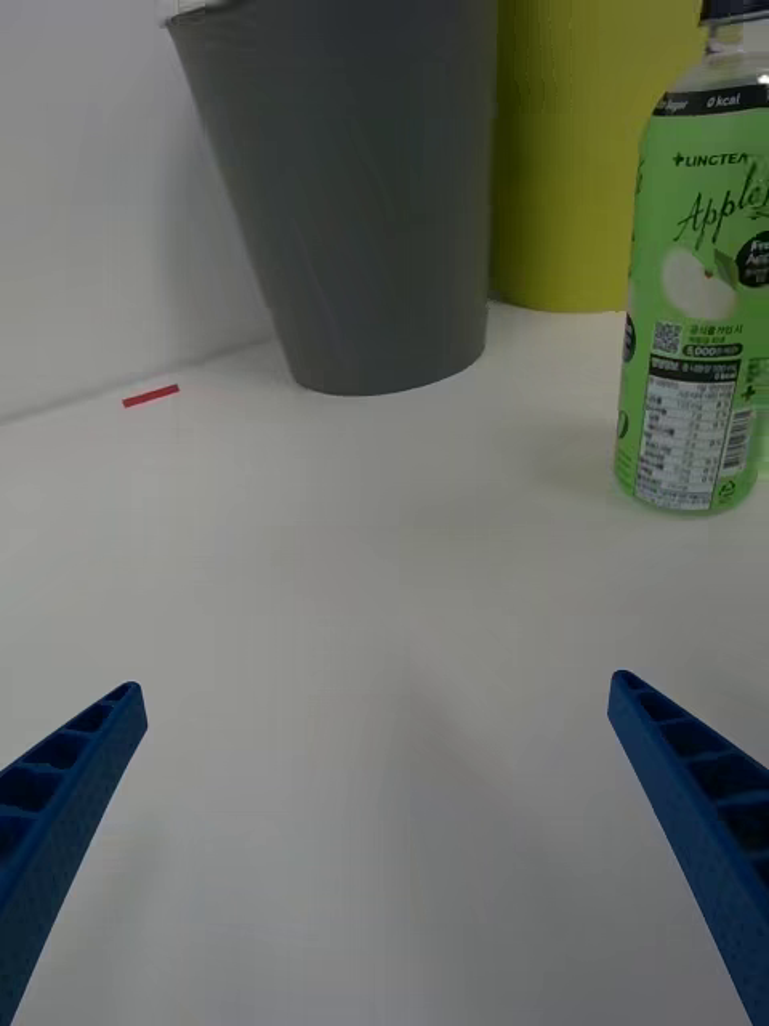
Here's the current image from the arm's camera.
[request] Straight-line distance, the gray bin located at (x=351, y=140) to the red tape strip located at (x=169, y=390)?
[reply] The direct distance between the gray bin located at (x=351, y=140) and the red tape strip located at (x=169, y=390) works out to 10.1 in.
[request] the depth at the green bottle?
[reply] The depth of the green bottle is 9.8 in.
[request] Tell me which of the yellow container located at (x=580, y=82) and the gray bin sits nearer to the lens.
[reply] Between the yellow container located at (x=580, y=82) and the gray bin, the lens is nearest to the gray bin.
